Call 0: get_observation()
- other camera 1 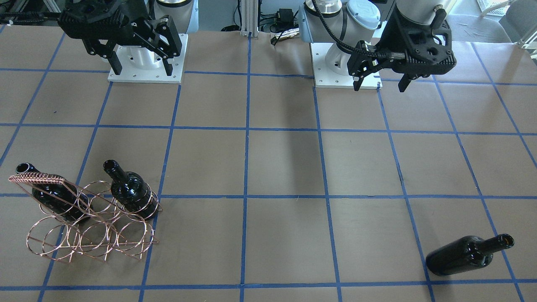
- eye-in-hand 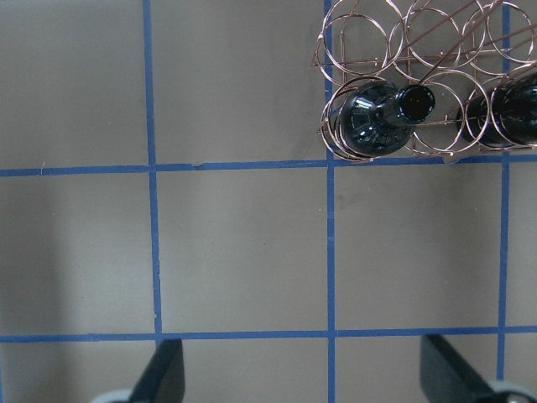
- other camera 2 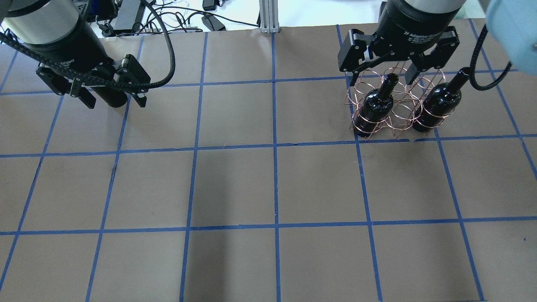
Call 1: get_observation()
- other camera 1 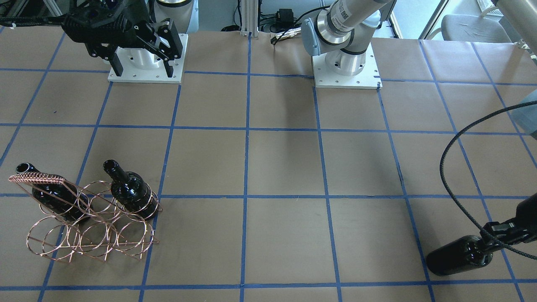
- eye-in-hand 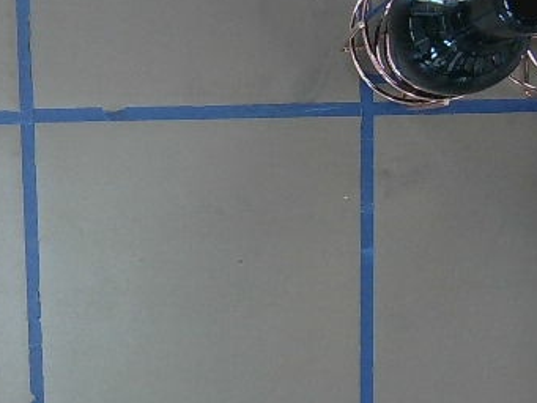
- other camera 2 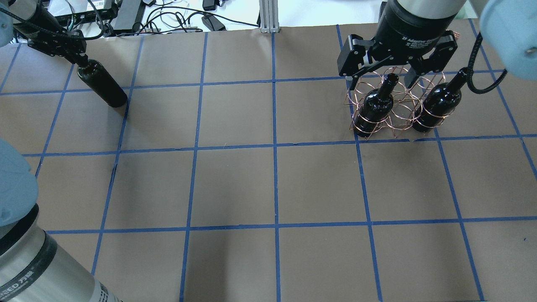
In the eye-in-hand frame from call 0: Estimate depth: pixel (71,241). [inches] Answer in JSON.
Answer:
{"value_in": 21}
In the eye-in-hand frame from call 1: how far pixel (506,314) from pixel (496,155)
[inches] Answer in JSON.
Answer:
{"value_in": 5}
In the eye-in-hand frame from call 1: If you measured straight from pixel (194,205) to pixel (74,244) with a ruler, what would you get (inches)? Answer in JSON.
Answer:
{"value_in": 4}
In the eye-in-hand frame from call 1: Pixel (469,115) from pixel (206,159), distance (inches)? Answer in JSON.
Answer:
{"value_in": 8}
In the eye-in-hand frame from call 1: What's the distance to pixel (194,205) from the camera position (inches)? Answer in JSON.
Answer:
{"value_in": 21}
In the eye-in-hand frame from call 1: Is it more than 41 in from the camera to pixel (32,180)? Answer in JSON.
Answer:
{"value": false}
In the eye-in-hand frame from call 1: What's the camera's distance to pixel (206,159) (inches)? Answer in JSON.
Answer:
{"value_in": 21}
